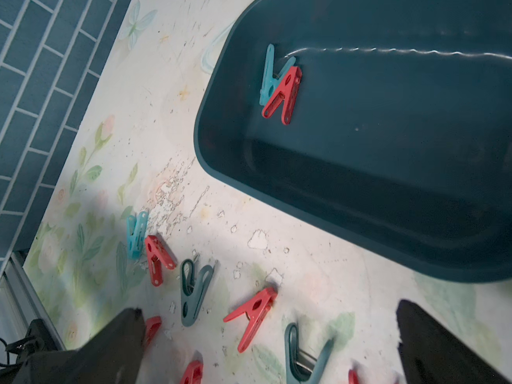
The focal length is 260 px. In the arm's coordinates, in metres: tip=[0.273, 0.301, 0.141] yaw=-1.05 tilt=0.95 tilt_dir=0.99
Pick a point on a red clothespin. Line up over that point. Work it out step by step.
Red clothespin: pixel (255, 307)
Spot straight below the gripper: (354, 291)
Offset right in the picture: about -0.082 m
Offset up in the picture: about -0.015 m
Picture right, in the arm's axes = (cos(yaw), sin(yaw)) = (cos(-1.05), sin(-1.05)) = (0.498, -0.867)
Picture up, in the arm's axes = (-sin(yaw), cos(yaw)) = (0.867, 0.498)
Move = offset right * picture right + offset up * picture up = -0.082 * (0.498, -0.867) + (-0.015) * (0.867, 0.498) = (-0.054, 0.064) m
Goal = tip + move = (0.273, 0.301) + (-0.054, 0.064) = (0.219, 0.365) m
Distance to move = sqrt((-0.054)^2 + 0.064^2) = 0.084 m
Lined up before moving (within 0.02 m)? 0.084 >= 0.02, so no
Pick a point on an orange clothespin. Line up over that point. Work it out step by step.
Orange clothespin: pixel (156, 252)
Spot straight below the gripper: (354, 291)
Offset right in the picture: about -0.217 m
Offset up in the picture: about 0.029 m
Picture right, in the arm's axes = (cos(yaw), sin(yaw)) = (cos(-1.05), sin(-1.05)) = (0.498, -0.867)
Picture up, in the arm's axes = (-sin(yaw), cos(yaw)) = (0.867, 0.498)
Move = offset right * picture right + offset up * picture up = -0.217 * (0.498, -0.867) + 0.029 * (0.867, 0.498) = (-0.083, 0.203) m
Goal = tip + move = (0.273, 0.301) + (-0.083, 0.203) = (0.190, 0.504) m
Distance to move = sqrt((-0.083)^2 + 0.203^2) = 0.219 m
Lined up before moving (within 0.02 m)? 0.219 >= 0.02, so no
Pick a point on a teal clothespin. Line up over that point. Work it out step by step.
Teal clothespin: pixel (193, 289)
Spot straight below the gripper: (354, 291)
Offset right in the picture: about -0.152 m
Offset up in the picture: about -0.005 m
Picture right, in the arm's axes = (cos(yaw), sin(yaw)) = (cos(-1.05), sin(-1.05)) = (0.498, -0.867)
Picture up, in the arm's axes = (-sin(yaw), cos(yaw)) = (0.867, 0.498)
Move = offset right * picture right + offset up * picture up = -0.152 * (0.498, -0.867) + (-0.005) * (0.867, 0.498) = (-0.080, 0.129) m
Goal = tip + move = (0.273, 0.301) + (-0.080, 0.129) = (0.193, 0.430) m
Distance to move = sqrt((-0.080)^2 + 0.129^2) = 0.152 m
Lined up before moving (within 0.02 m)? 0.152 >= 0.02, so no
